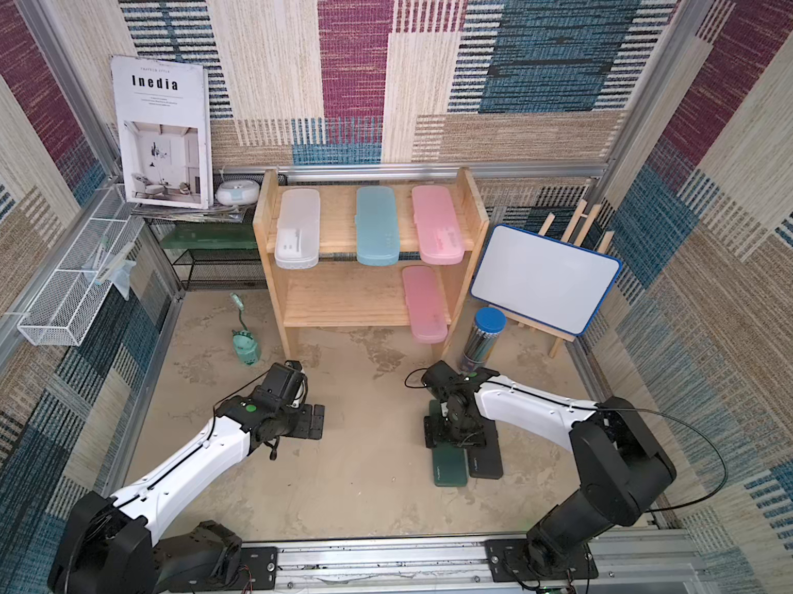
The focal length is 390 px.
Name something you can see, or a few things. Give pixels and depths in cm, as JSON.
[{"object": "white translucent pencil case", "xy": [298, 227], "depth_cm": 70.2}, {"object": "wooden two-tier shelf", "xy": [356, 256], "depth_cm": 66.5}, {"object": "whiteboard on wooden easel", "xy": [511, 266], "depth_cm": 95.2}]
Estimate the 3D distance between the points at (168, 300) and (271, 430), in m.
0.81
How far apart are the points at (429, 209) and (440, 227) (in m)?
0.06
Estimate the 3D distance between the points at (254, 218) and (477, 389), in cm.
47.2
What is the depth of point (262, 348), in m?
1.08
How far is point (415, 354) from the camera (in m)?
1.07
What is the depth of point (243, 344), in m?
0.99
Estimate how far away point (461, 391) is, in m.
0.67
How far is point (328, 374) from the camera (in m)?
1.03
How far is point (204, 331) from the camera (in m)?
1.13
